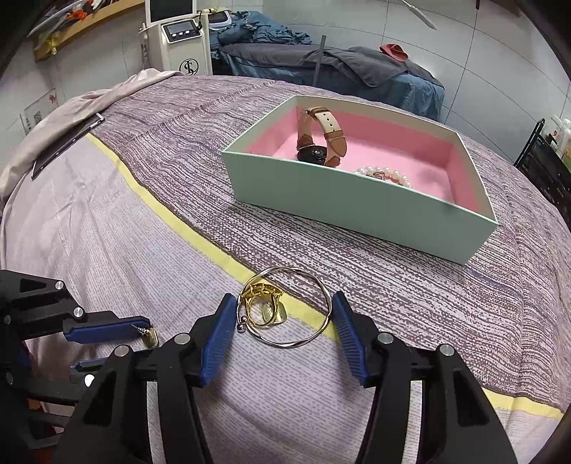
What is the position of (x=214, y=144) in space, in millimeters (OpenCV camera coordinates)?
(-83, -113, 231)

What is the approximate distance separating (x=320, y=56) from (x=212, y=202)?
721 millimetres

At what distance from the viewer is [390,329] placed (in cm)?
10.8

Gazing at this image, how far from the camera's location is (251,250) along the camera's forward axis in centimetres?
14.8

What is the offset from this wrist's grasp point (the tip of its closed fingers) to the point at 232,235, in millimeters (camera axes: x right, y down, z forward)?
(-39, -40, 27)

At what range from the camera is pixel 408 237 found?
0.133 metres

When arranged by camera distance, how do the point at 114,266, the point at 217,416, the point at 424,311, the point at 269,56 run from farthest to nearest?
the point at 269,56
the point at 114,266
the point at 424,311
the point at 217,416

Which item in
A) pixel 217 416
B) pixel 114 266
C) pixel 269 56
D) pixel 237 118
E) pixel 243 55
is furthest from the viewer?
pixel 243 55

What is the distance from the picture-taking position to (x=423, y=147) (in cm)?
19.9

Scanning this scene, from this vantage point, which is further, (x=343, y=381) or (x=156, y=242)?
(x=156, y=242)

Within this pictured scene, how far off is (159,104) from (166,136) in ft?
0.651

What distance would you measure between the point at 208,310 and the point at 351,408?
0.320 feet

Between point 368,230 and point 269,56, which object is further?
point 269,56

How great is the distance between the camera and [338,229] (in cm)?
15.5

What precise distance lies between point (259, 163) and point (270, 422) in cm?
15.1

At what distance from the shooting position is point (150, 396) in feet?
0.269

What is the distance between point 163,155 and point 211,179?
0.094 meters

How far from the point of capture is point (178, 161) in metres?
0.209

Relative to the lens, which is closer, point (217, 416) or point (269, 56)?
point (217, 416)

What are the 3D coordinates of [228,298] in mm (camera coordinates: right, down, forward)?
(-30, 31, 111)

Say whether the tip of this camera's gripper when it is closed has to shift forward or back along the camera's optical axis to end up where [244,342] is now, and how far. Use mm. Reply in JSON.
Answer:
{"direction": "back", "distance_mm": 21}

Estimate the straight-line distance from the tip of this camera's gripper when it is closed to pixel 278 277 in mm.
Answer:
15

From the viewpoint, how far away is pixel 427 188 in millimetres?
178

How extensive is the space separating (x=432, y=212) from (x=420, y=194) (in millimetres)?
16

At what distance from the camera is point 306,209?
15.5 centimetres

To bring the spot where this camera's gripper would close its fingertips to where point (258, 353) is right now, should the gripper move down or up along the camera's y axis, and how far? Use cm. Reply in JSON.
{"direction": "down", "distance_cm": 2.3}

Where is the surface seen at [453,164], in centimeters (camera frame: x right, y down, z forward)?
(17.9, -8.1, 17.2)
